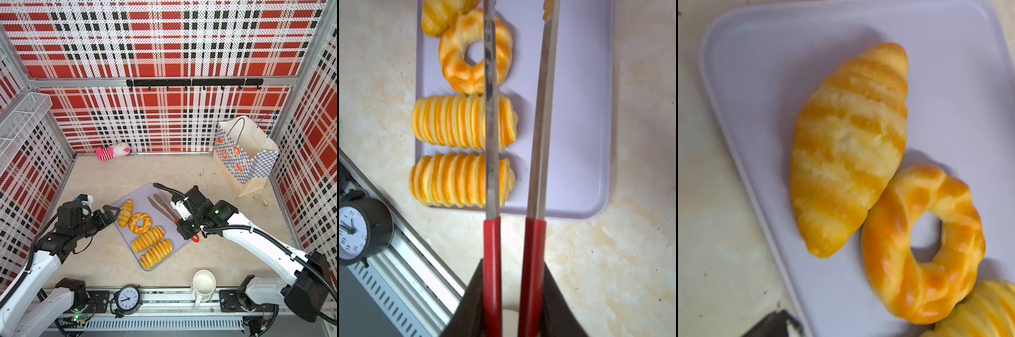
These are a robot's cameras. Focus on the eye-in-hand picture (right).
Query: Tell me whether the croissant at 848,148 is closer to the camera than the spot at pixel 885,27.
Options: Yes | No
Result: Yes
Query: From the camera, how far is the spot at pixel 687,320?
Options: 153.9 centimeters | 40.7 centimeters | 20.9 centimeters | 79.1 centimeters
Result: 20.9 centimeters
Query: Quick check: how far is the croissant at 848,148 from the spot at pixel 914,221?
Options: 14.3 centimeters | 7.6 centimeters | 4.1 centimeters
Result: 7.6 centimeters
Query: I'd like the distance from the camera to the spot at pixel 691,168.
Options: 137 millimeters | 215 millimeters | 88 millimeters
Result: 215 millimeters
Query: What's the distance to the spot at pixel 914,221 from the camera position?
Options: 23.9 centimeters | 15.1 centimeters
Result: 23.9 centimeters
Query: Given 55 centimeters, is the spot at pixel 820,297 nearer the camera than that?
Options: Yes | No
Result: Yes
